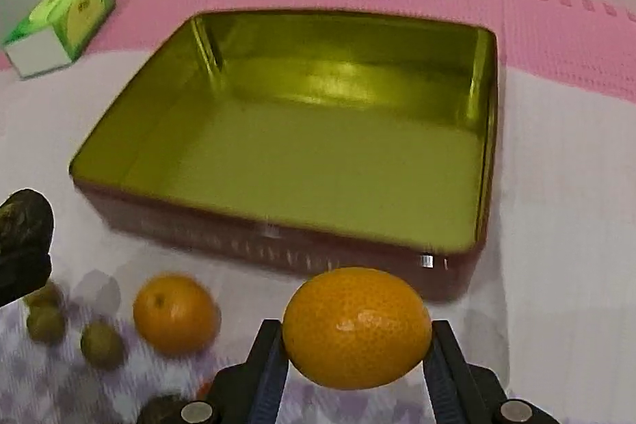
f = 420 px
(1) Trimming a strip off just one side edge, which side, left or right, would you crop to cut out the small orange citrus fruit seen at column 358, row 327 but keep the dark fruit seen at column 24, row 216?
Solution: right
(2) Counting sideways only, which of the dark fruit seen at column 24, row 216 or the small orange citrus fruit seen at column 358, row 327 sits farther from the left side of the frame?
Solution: the small orange citrus fruit
